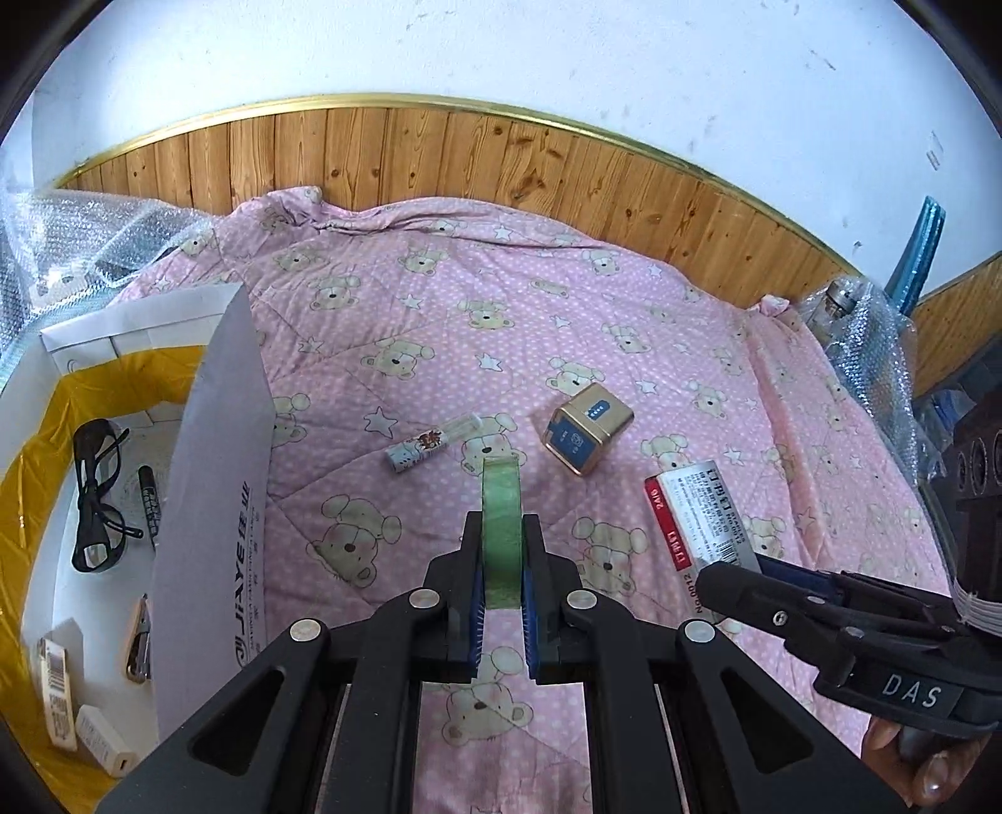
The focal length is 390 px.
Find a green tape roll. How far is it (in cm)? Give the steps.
Pixel: (502, 496)
Edges: (501, 458), (501, 608)
Size in the image = 608 − 458 = 150 px
True size ≈ 4.4 cm
Distance from the camera = focal length × true size / size in the image = 390 × 4.4 / 150 = 11.4 cm
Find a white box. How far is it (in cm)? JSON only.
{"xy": [701, 524], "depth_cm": 14.0}
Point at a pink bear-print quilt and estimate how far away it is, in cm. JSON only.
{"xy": [398, 320], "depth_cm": 39.0}
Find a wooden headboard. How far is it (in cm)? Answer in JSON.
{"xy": [374, 151], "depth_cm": 44.4}
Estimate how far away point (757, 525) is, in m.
0.300
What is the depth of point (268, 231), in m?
0.427
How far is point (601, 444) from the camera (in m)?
0.271
